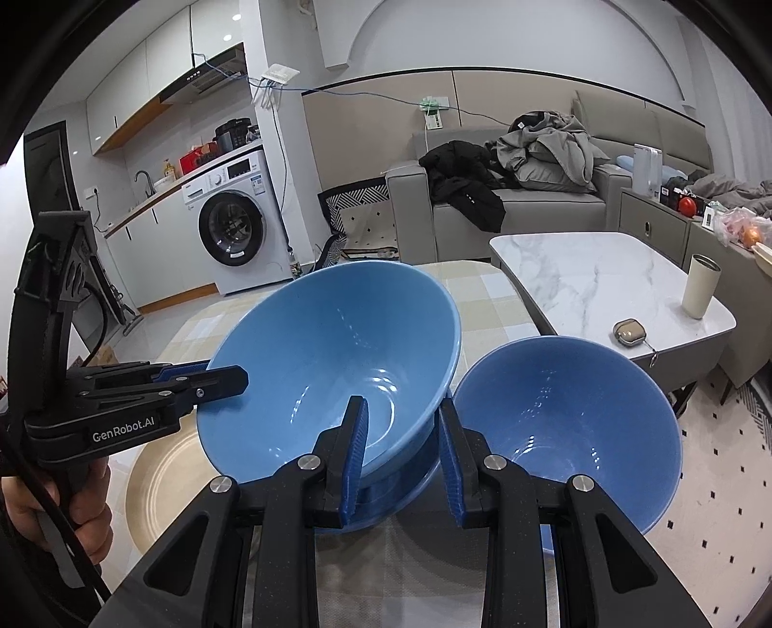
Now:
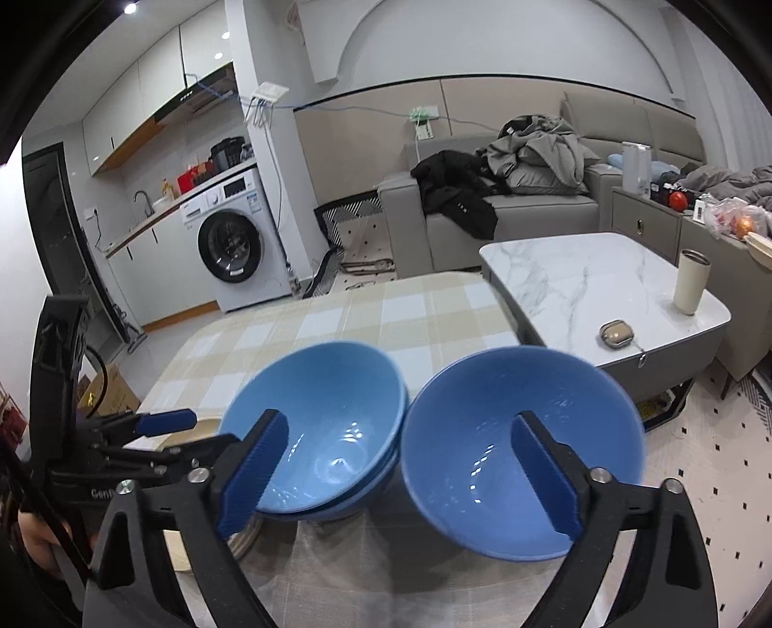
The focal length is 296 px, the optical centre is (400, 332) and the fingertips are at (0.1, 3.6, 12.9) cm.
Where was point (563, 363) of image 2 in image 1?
[603, 356]
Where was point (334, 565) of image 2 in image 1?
[356, 572]
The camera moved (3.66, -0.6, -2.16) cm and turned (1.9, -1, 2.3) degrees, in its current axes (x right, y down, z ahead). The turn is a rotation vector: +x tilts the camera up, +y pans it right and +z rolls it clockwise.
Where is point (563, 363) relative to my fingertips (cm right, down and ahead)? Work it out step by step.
Match in image 1: (603, 356)
Lens distortion: too large to triangulate
Estimated depth ~ 23.8 cm
Right of the camera ~ 14.8 cm
Down from the camera ~ 2.8 cm
From the fingertips = (right, down, depth) - fingertips = (14.8, 2.8, 23.8) - (0.1, 3.6, 12.9) = (14.7, -0.8, 10.9) cm
If I closed now, would that point be between the fingertips? no
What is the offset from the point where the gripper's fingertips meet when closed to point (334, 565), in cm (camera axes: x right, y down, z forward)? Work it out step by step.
Match in image 1: (356, 572)
Lens distortion: too large to triangulate
Estimated depth ~ 21.0 cm
Right of the camera ~ -6.2 cm
Down from the camera ~ 22.0 cm
From the fingertips = (right, down, depth) - fingertips = (-6.2, 22.0, 21.0) - (0.1, 3.6, 12.9) = (-6.3, 18.4, 8.1) cm
If I closed now, would that point be between the fingertips? no
